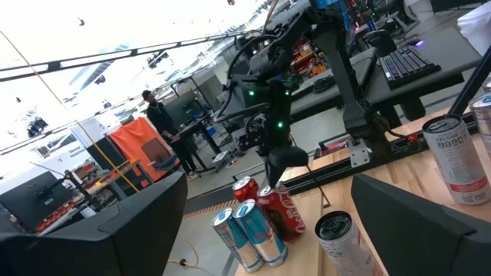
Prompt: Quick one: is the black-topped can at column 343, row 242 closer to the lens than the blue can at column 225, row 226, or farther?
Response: closer

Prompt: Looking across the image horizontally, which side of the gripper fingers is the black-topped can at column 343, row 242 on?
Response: right

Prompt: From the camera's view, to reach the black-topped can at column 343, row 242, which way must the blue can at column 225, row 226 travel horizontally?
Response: right

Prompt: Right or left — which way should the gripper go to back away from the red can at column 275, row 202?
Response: left

